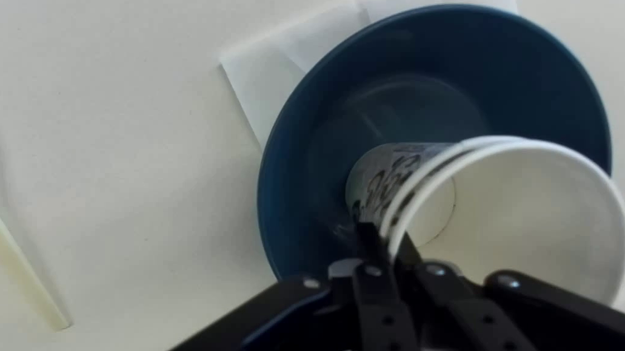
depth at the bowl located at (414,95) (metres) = 0.267
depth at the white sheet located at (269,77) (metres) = 0.255
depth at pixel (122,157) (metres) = 0.256
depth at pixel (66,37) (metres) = 0.236
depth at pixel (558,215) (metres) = 0.188
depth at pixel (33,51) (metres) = 0.236
